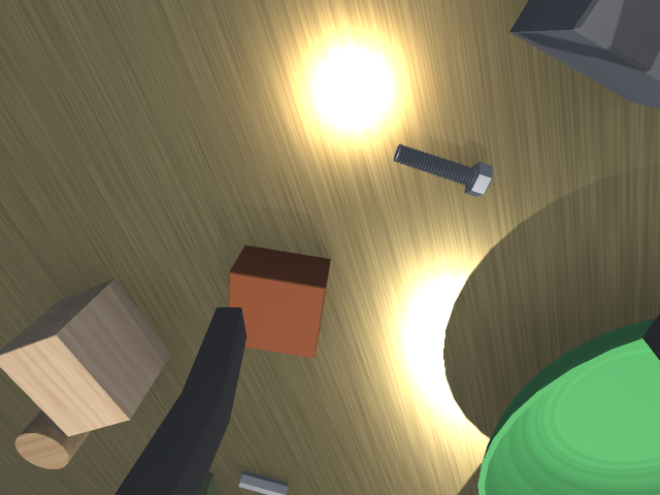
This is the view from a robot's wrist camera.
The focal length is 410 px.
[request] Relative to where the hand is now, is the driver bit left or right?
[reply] left
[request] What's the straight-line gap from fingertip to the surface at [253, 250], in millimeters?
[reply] about 117mm
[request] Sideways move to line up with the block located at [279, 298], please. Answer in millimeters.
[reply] 53mm left
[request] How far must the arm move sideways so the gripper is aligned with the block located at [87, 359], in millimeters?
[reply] 141mm left
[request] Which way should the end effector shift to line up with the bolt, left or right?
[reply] right
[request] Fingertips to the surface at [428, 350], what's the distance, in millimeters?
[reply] about 125mm
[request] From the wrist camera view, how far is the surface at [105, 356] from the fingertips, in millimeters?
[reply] about 169mm
